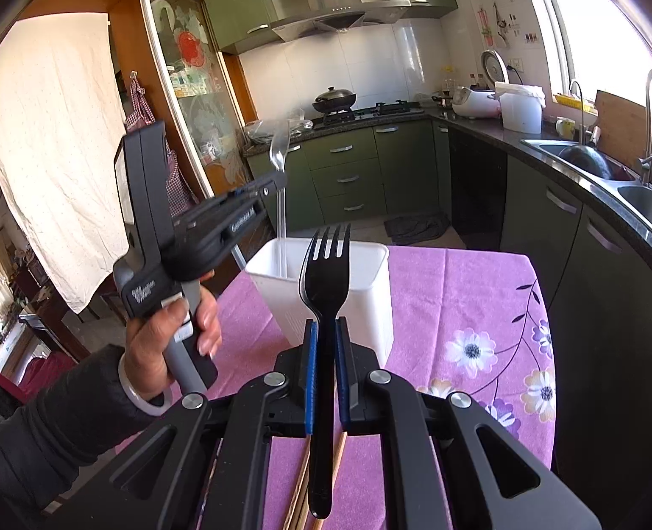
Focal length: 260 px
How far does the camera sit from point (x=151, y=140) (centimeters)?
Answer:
Its depth is about 11.3 centimeters.
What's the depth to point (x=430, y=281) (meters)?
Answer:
Close to 0.404 meters.
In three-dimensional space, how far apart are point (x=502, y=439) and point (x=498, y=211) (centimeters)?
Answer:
Around 112.3 centimeters.
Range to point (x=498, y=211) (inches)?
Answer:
35.6 inches.
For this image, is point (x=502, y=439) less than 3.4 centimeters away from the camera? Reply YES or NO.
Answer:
NO
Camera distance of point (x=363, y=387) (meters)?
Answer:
Its depth is about 0.077 meters.
